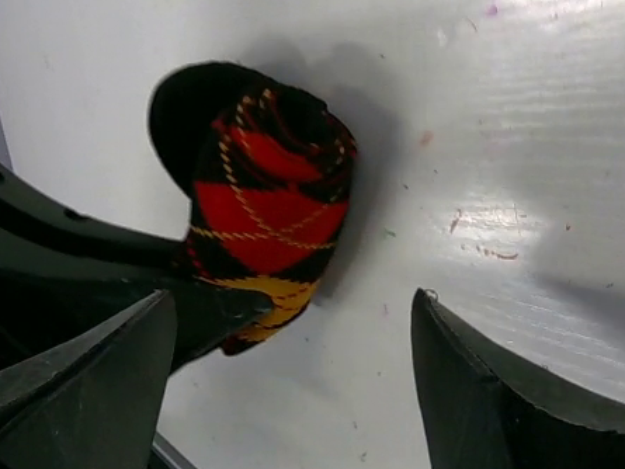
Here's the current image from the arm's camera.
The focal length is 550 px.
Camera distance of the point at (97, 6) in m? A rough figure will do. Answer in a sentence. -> The point at (97, 6) is at a depth of 0.34 m.
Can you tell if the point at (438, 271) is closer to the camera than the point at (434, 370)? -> No
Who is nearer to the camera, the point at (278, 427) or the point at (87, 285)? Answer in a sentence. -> Comparing how far the point at (278, 427) and the point at (87, 285) are from the camera, the nearer is the point at (87, 285).
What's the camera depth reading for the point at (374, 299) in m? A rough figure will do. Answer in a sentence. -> In this image, the depth of the point at (374, 299) is roughly 0.21 m.
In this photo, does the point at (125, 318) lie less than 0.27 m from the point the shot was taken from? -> Yes
